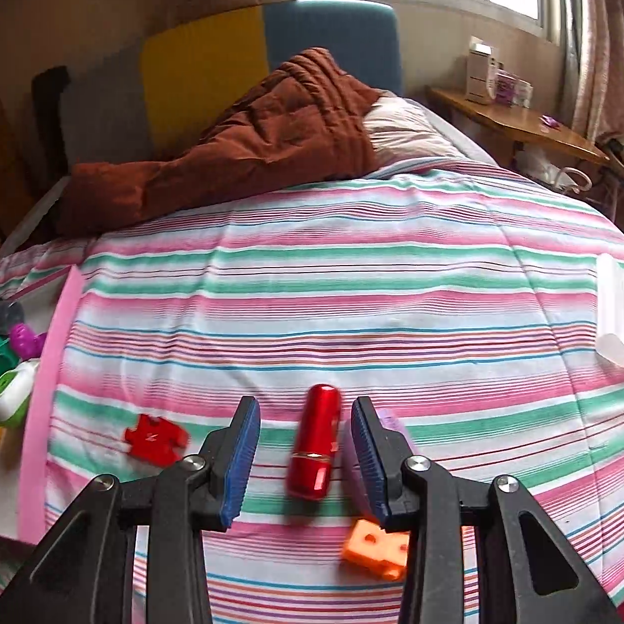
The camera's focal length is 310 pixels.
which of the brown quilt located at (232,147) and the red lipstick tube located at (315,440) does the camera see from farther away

The brown quilt.

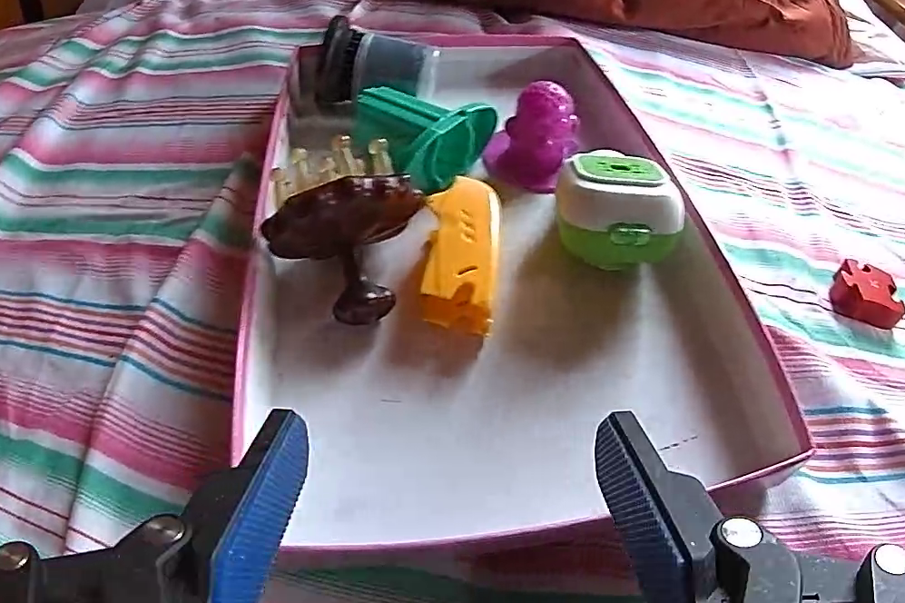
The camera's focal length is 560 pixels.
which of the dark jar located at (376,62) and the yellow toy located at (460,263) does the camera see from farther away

The dark jar.

